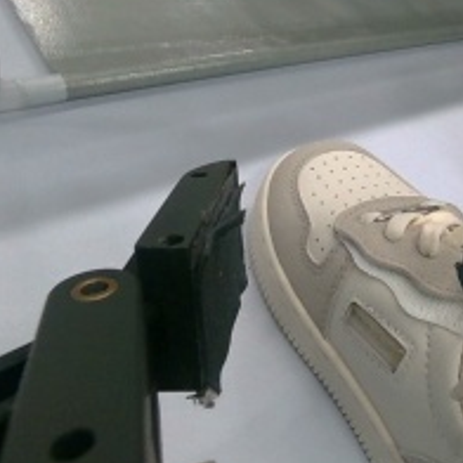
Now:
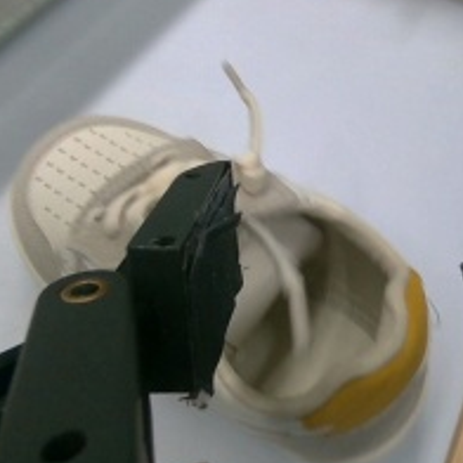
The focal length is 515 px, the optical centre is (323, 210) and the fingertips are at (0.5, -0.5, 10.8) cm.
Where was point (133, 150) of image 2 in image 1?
[397, 188]
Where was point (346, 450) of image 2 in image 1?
out of view
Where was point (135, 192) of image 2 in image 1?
[416, 217]
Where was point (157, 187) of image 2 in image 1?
[436, 222]
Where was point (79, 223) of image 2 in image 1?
[346, 217]
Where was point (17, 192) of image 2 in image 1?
[288, 169]
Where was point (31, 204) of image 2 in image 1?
[301, 184]
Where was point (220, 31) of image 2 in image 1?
[440, 144]
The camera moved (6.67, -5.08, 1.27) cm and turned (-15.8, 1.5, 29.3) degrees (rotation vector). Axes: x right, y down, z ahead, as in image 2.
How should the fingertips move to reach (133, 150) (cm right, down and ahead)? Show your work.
Same point in image 1: (397, 188)
Lens distortion: small
Corrected for the turn = (397, 188) rotated by (15.8, -1.5, -29.3) degrees = (329, 14)
Disparity in x = 329 - 133 = 196 px
Pixels from centre = 329 - 323 = 6 px
Depth = (focal length * move right - pixels from centre * move ahead) / disparity = (515 * 6.67 - 6 * 1.27) / 196 = (3435.05 - 7.62) / 196 = 3427.43 / 196 = 17.5 cm
Right of the camera = (x - centre x) * depth / focal length = (133 - 323) * 17.5 / 515 = -6.5 cm
Down from the camera = (y - centre y) * depth / focal length = (150 - 210) * 17.5 / 515 = -2.0 cm
Offset = (right, down, depth) - fingertips = (-6.5, -2.0, 17.5) - (0.5, -0.5, 10.8) = (-7.0, -1.5, 6.7) cm
Between the fingers? no
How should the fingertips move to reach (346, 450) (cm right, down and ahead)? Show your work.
Same point in image 1: out of view, so can't triangulate
Depth ~ 17.1 cm
Right of the camera = (x - centre x) * depth / focal length = (346 - 323) * 17.1 / 515 = 0.8 cm
Down from the camera = (y - centre y) * depth / focal length = (450 - 210) * 17.1 / 515 = 8.0 cm
Offset = (right, down, depth) - fingertips = (0.8, 8.0, 17.1) - (0.5, -0.5, 10.8) = (0.3, 8.5, 6.3) cm
Between the fingers? no
